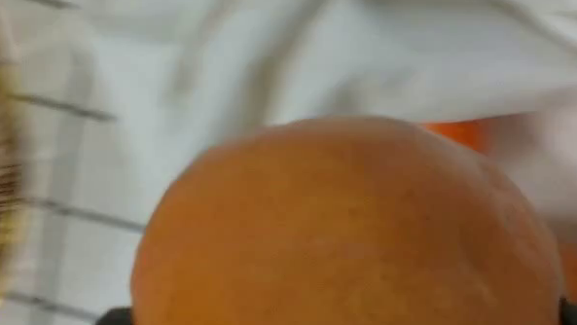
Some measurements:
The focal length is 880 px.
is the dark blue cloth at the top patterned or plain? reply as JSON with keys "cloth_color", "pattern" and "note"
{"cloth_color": "white", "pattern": "plain", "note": "the cloth at the top is white, not dark blue"}
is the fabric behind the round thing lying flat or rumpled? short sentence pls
It's rumpled, with loose folds running through it.
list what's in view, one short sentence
A big rounded orange-brown object up close, some cloth behind it, a pale surface with dark lines, a blurry yellowish-brown item at the left edge, and blurry orange and pinkish things on the right.
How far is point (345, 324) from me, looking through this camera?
9.3 centimeters
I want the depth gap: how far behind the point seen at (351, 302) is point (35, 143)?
25.4 centimeters
